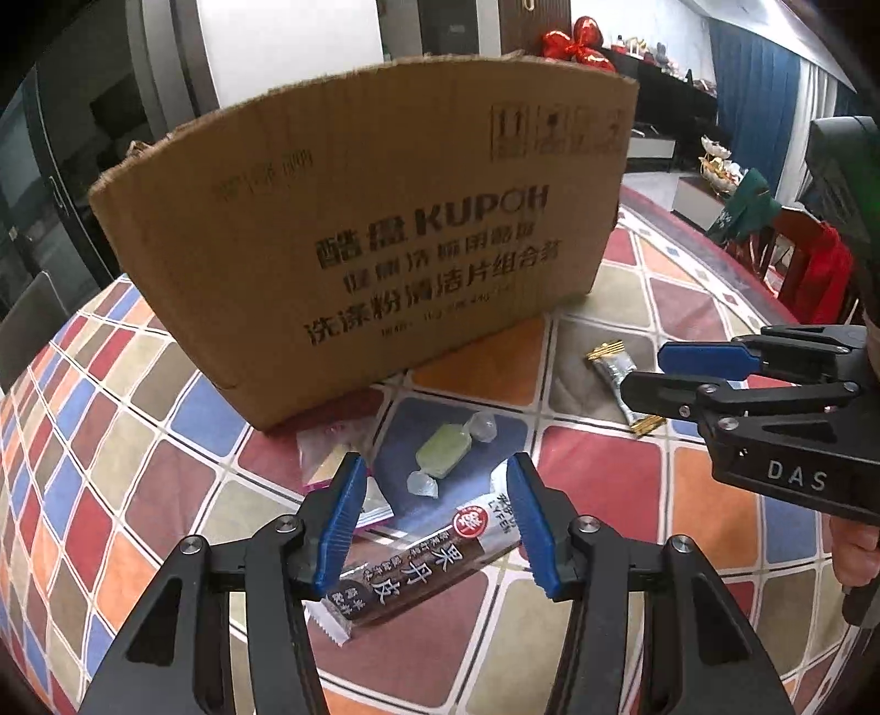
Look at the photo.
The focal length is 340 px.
Estimate the camera-relative 3D coordinates of the pale green candy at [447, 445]. Units: centimeters. Axes: x right, y down, z forward.
Answer: (0.5, 3.3, 15.2)
